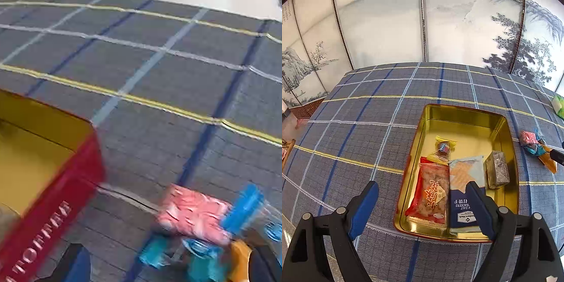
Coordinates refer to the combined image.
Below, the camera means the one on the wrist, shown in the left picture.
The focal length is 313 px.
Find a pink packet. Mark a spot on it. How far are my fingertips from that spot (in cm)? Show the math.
Where the fingertips would meet: at (170, 255), depth ≈ 12.9 cm
Pink packet: at (192, 216), depth ≈ 19.8 cm
Forward = object depth - fingertip depth = 19.8 - 12.9 = 6.9 cm
Right of the fingertips ≈ 1.5 cm
Down from the fingertips ≈ -0.6 cm
Distance = √(forward² + right² + down²) = √(6.9² + 1.5² + (-0.6)²) = 7.1 cm
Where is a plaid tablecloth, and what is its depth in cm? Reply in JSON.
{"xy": [218, 69], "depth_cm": 35.4}
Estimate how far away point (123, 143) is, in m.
0.275
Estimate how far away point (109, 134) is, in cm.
28.2
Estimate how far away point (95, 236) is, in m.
0.216
